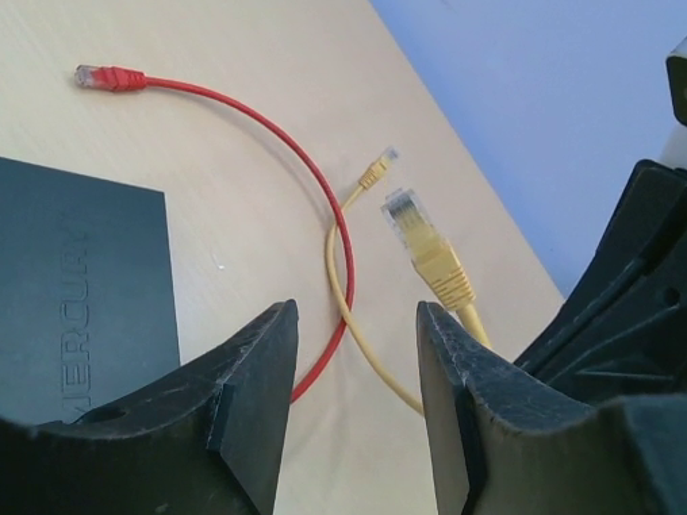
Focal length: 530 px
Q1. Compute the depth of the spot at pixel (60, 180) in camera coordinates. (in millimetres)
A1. The estimated depth of the spot at pixel (60, 180) from the camera is 276 millimeters.

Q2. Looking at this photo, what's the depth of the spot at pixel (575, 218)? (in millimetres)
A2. The camera's distance to the spot at pixel (575, 218) comes out to 693 millimeters.

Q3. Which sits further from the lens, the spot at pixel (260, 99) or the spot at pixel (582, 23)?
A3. Measured from the camera, the farther of the spot at pixel (582, 23) and the spot at pixel (260, 99) is the spot at pixel (582, 23).

